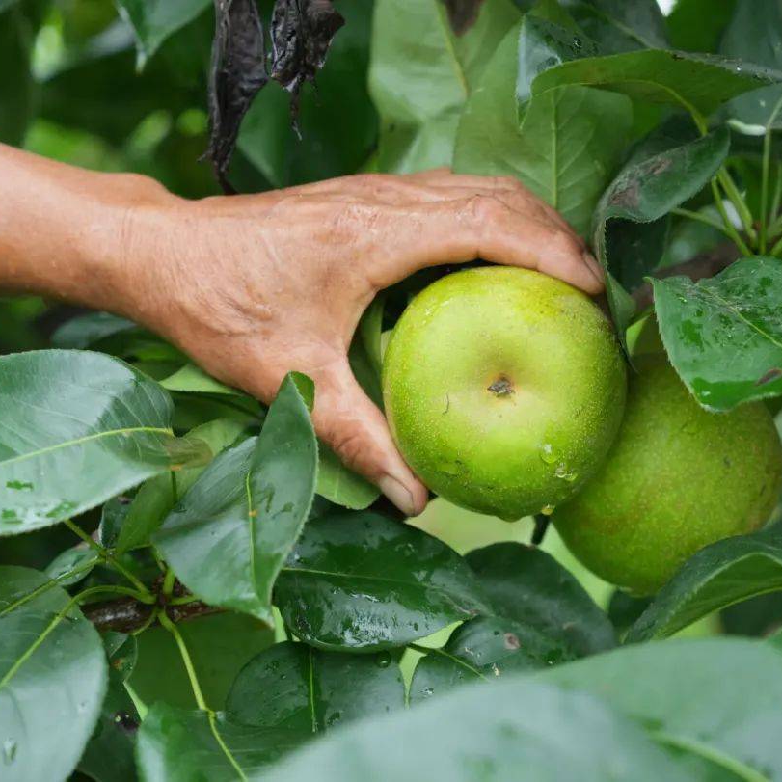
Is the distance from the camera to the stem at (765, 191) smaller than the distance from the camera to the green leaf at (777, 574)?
No

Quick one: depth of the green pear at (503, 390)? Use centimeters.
51.0cm from the camera.

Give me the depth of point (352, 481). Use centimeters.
55.2cm.

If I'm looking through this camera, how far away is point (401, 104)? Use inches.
It's roughly 24.4in from the lens.

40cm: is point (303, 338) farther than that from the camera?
Yes

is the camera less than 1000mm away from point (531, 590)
Yes

